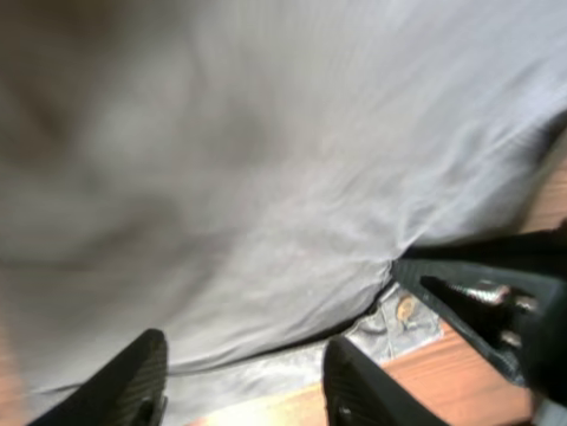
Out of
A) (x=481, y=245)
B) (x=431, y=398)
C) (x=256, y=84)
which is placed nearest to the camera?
(x=256, y=84)

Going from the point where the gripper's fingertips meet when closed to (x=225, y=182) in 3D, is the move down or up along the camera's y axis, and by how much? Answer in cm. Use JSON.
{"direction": "up", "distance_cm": 4.8}

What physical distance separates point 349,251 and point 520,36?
0.130 meters

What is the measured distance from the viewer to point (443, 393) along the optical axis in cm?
36.1

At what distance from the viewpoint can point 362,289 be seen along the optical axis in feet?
0.804

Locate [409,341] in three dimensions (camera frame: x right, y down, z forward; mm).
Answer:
(92, 95, 293)

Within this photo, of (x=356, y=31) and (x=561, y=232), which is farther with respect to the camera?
(x=561, y=232)

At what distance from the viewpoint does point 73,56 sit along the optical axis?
128 millimetres

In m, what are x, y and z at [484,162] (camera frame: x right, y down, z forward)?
(0.109, -0.027, 0.219)

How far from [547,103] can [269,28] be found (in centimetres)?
15.6

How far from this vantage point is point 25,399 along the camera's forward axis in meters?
0.207

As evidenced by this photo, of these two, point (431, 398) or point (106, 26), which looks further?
point (431, 398)

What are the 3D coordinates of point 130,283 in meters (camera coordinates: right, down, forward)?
(-0.077, 0.036, 0.187)

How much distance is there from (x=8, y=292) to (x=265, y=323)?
0.138 metres

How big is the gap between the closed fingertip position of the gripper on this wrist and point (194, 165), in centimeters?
9.3

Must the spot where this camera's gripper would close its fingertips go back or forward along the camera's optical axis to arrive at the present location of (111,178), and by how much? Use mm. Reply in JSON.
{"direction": "forward", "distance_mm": 61}

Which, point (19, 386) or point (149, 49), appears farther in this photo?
point (19, 386)

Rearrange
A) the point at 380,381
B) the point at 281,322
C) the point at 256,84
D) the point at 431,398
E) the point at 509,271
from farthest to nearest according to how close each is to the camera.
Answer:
the point at 431,398 → the point at 281,322 → the point at 509,271 → the point at 256,84 → the point at 380,381

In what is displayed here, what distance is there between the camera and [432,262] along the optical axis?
21.3cm

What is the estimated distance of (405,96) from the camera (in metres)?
0.180

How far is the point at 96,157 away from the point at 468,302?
20.0cm

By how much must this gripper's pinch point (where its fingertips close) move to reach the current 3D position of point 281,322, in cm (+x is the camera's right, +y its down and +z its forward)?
(0.8, 3.4, 14.4)

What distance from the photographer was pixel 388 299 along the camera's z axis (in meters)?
0.259

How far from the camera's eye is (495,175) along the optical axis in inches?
8.93

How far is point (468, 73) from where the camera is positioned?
0.184m

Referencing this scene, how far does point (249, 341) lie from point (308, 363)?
57 millimetres

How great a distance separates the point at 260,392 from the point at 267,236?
139mm
